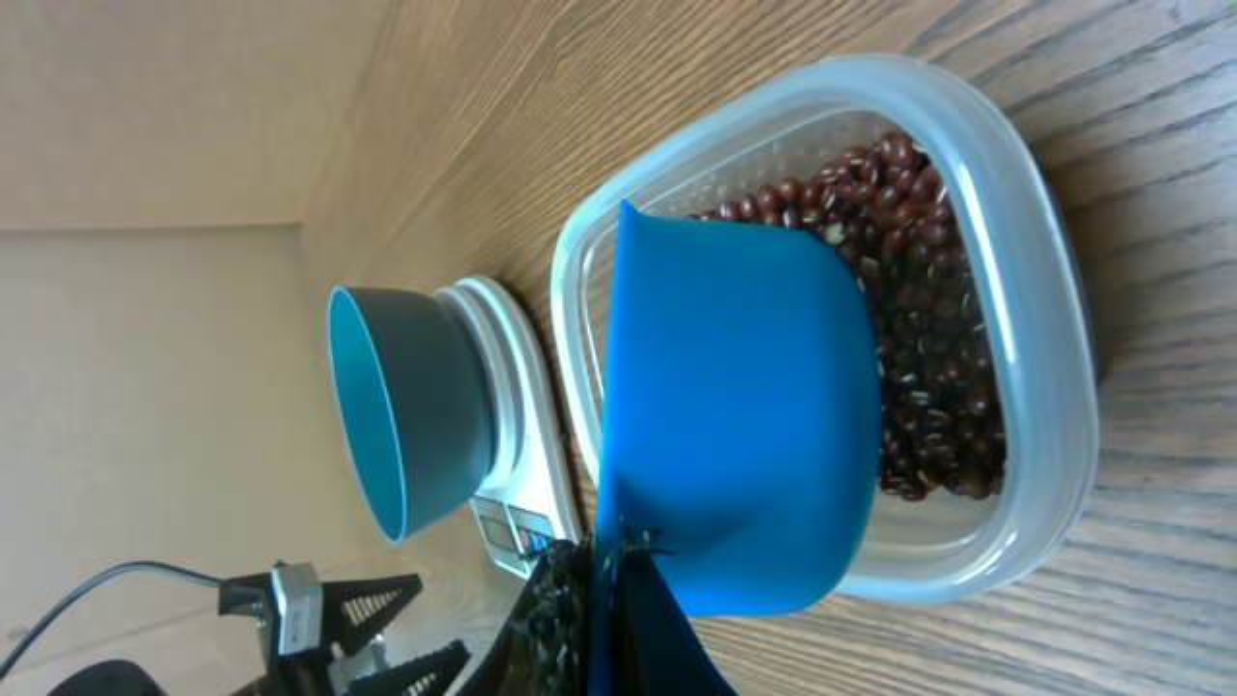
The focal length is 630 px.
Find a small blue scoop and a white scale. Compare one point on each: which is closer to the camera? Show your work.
Small blue scoop: pixel (741, 426), depth ~ 10.8 cm
White scale: pixel (522, 499), depth ~ 41.4 cm
Depths: 10.8 < 41.4
Answer: small blue scoop
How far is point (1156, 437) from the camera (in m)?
0.148
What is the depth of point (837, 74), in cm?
12.0
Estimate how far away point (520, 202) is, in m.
0.395
